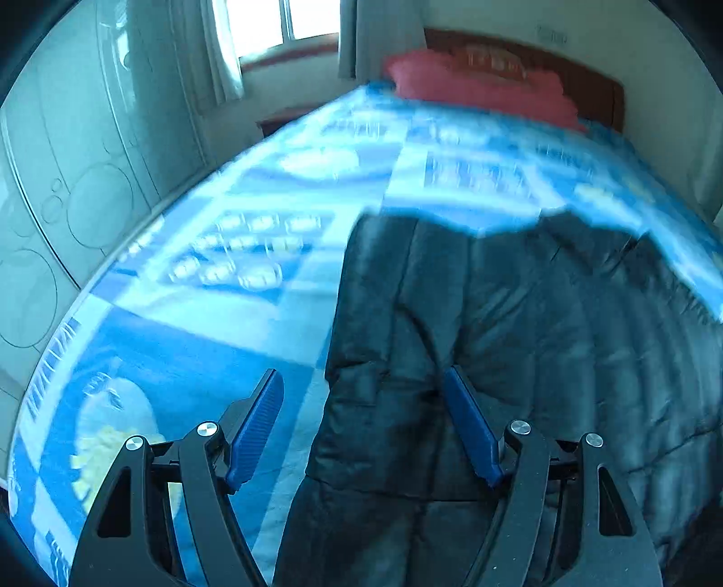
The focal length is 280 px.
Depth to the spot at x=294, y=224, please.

The depth is 273 mm.

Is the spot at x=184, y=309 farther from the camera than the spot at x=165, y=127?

No

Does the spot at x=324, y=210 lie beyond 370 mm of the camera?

No

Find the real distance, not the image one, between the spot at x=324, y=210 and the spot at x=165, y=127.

Just about 2015 mm.

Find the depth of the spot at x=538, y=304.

Roughly 156 mm.

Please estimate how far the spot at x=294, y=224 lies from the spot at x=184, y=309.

About 140 mm, straight-line.

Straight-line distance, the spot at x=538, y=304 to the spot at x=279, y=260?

approx 209 mm

